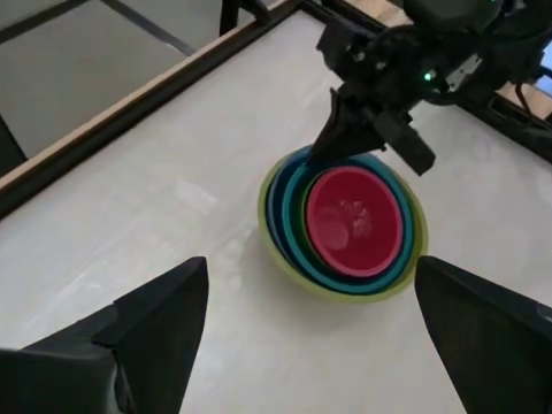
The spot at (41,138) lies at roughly 1438 millimetres from the camera.
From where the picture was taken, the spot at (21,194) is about 424 millimetres away.
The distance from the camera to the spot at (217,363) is 381 millimetres.
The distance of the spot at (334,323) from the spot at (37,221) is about 356 millimetres.
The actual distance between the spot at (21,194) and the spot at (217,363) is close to 293 millimetres.
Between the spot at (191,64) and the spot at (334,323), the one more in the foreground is the spot at (334,323).
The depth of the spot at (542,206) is 595 millimetres.
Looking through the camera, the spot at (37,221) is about 418 millimetres away.
